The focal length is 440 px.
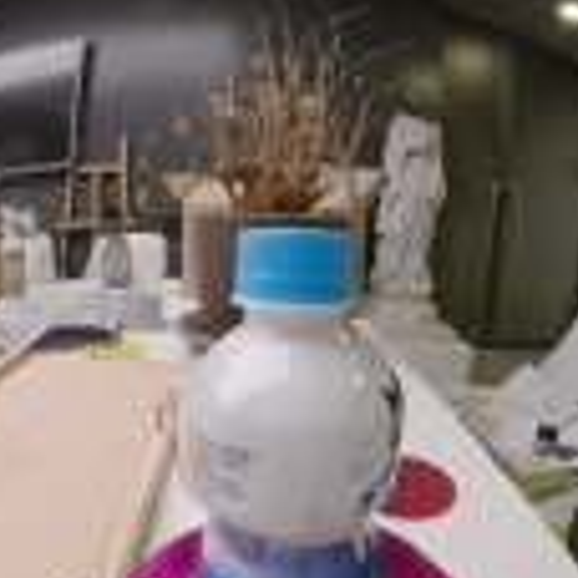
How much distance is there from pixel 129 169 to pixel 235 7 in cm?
128.6

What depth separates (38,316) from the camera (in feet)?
2.516

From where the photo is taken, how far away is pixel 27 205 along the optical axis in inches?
98.10

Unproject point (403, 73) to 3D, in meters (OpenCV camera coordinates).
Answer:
(0.768, -1.520, 2.736)

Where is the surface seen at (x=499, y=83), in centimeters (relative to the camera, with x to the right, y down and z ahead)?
(165.6, -172.4, 299.1)

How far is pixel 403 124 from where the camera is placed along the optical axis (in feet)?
7.432

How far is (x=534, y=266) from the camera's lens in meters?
3.349

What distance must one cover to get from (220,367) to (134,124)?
279.9 cm

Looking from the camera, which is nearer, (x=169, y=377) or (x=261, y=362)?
(x=261, y=362)

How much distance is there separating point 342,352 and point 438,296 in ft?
11.069

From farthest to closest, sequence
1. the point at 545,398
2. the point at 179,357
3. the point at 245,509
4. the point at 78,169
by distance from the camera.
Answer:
the point at 78,169, the point at 545,398, the point at 179,357, the point at 245,509

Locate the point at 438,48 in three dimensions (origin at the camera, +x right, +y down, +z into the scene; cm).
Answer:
(105.7, -179.7, 273.6)

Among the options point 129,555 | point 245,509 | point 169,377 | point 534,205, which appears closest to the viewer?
point 245,509

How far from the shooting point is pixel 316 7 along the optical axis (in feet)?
8.347

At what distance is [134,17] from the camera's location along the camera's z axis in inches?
92.90

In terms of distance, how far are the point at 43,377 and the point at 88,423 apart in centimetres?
15.5

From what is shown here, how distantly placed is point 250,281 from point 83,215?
2.810 metres

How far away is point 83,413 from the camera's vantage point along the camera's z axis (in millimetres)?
419

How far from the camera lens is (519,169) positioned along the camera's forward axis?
3.163 m

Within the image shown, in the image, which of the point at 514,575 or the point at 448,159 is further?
the point at 448,159

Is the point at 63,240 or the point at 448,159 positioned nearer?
the point at 63,240

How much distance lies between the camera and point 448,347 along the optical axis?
2258 millimetres

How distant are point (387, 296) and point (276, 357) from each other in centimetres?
236.3
